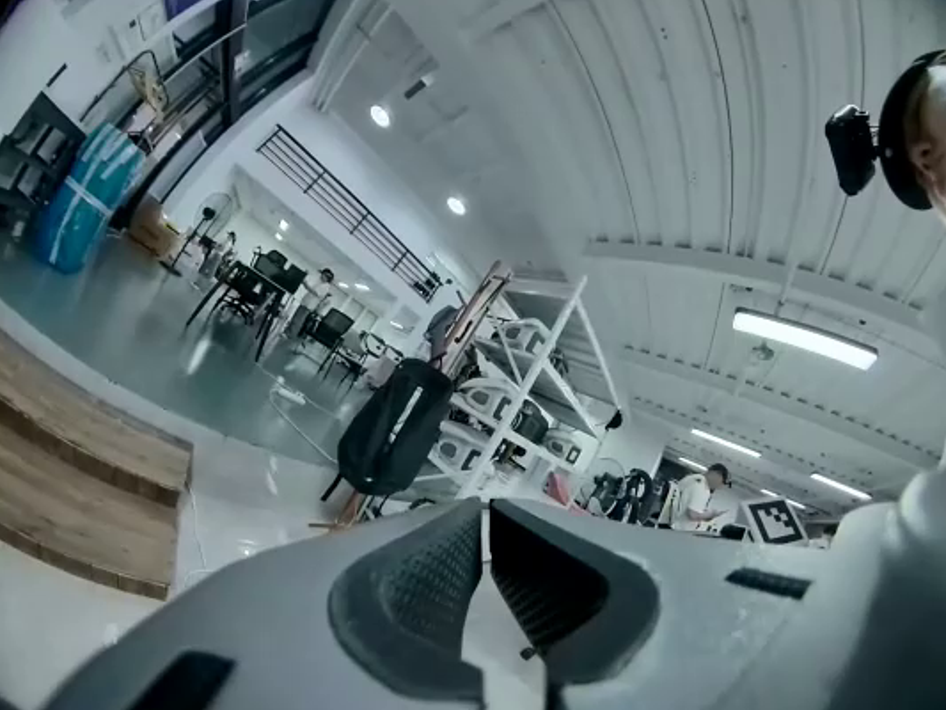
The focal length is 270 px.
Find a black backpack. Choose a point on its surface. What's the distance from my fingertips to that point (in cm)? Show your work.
Where the fingertips would meet: pixel (498, 491), depth ≈ 11.0 cm
Black backpack: pixel (391, 426), depth ≈ 102.3 cm
Forward = object depth - fingertip depth = 102.3 - 11.0 = 91.3 cm
Right of the fingertips ≈ -36.1 cm
Down from the fingertips ≈ 18.1 cm
Straight-line distance = √(forward² + right² + down²) = √(91.3² + (-36.1)² + 18.1²) = 99.8 cm
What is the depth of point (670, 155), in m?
1.188
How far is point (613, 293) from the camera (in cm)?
278.9
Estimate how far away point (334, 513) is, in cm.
139.3
